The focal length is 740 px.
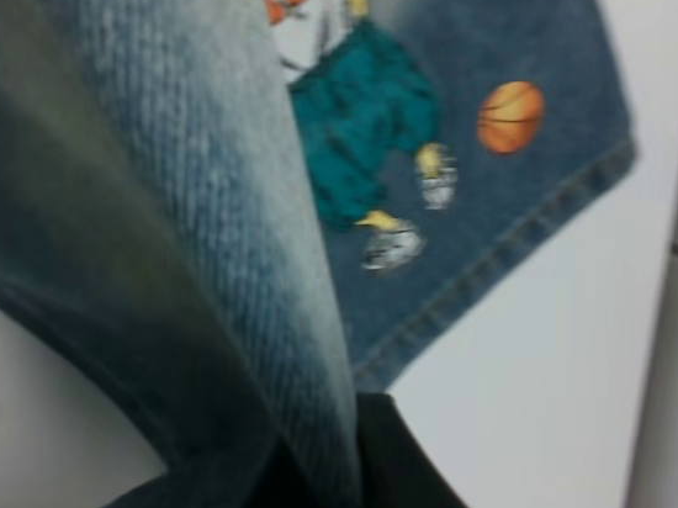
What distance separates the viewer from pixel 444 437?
365 millimetres

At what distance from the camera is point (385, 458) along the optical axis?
0.315 ft

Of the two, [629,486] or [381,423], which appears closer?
[381,423]

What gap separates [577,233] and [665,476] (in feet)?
0.57

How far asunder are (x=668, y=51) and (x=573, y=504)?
0.25 meters

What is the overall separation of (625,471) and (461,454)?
0.13 metres

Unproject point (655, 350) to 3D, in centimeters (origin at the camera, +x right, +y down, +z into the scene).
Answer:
(17.5, 5.4, 42.1)

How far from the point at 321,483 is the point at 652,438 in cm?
39.6

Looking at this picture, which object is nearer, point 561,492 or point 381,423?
point 381,423

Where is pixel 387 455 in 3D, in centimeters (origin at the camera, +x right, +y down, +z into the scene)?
(0.6, 2.6, 9.7)

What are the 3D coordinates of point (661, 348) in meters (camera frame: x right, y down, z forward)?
(0.177, 0.052, 0.417)

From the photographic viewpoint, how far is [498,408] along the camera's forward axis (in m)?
0.38

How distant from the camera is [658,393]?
42.5 cm

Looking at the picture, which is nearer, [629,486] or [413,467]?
[413,467]

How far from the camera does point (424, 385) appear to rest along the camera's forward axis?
1.135 ft

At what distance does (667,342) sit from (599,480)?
3.53 inches

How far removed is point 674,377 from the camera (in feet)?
1.35

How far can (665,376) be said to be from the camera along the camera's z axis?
418 mm

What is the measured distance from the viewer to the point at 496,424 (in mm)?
377

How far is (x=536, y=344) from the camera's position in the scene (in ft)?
1.21

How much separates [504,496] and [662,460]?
10.0cm
